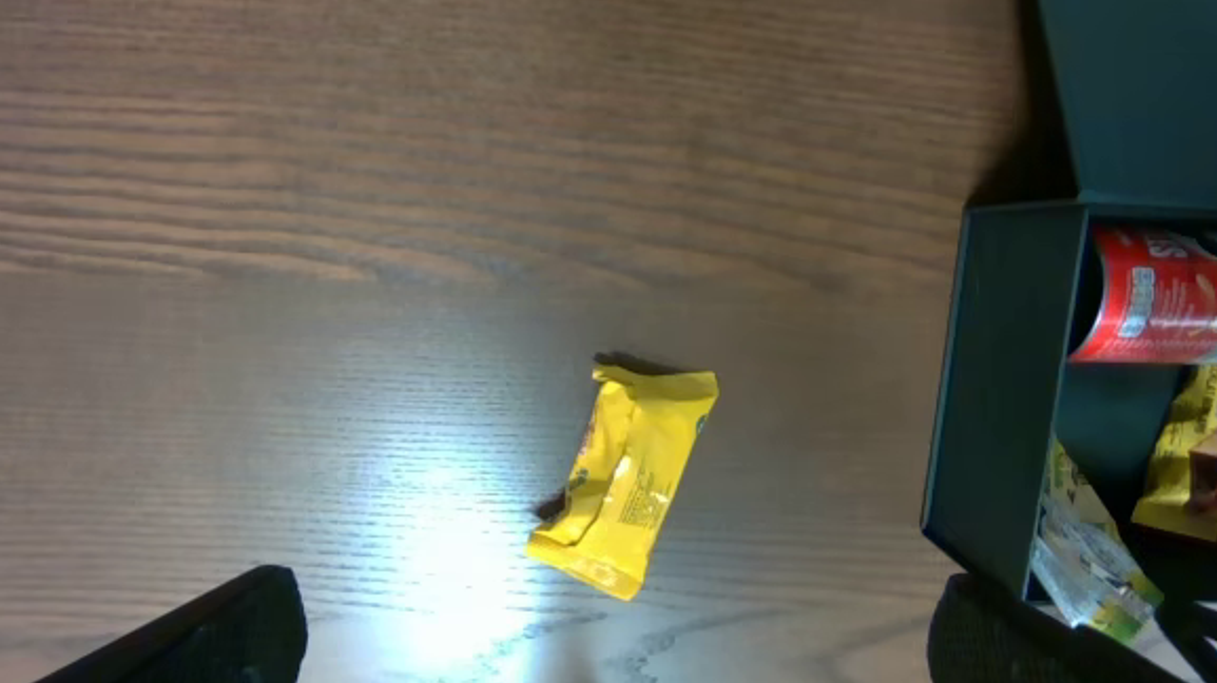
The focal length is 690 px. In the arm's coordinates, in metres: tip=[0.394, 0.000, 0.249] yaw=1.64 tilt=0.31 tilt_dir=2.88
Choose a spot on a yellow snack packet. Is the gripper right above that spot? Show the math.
Yellow snack packet: pixel (652, 407)
Spot straight below the gripper: (557, 348)
Error right in the picture ≈ 0.044 m
Error up in the picture ≈ -0.025 m
Picture right, in the arm's axes = (cos(yaw), sin(yaw)) = (cos(1.64), sin(1.64)) = (-0.069, 0.998)
Picture up, in the arm's axes = (-sin(yaw), cos(yaw)) = (-0.998, -0.069)
Move = error right × picture right + error up × picture up = 0.044 × (-0.069, 0.998) + (-0.025) × (-0.998, -0.069) = (0.022, 0.046) m
Goal = tip + move = (0.394, 0.000) + (0.022, 0.046) = (0.416, 0.046) m
Length of the move = √(0.022² + 0.046²) = 0.051 m
Lined up (within 0.02 m)? 0.051 ≥ 0.02, so no
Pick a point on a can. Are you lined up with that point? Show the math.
Can: pixel (1182, 291)
Spot straight below the gripper: (557, 348)
Error right in the picture ≈ 0.271 m
Error up in the picture ≈ 0.035 m
Picture right, in the arm's axes = (cos(yaw), sin(yaw)) = (cos(1.64), sin(1.64)) = (-0.069, 0.998)
Picture up, in the arm's axes = (-sin(yaw), cos(yaw)) = (-0.998, -0.069)
Move = error right × picture right + error up × picture up = 0.271 × (-0.069, 0.998) + 0.035 × (-0.998, -0.069) = (-0.054, 0.268) m
Goal = tip + move = (0.394, 0.000) + (-0.054, 0.268) = (0.340, 0.268) m
Length of the move = √((-0.054)² + 0.268²) = 0.273 m
Lined up (within 0.02 m)? 0.273 ≥ 0.02, so no
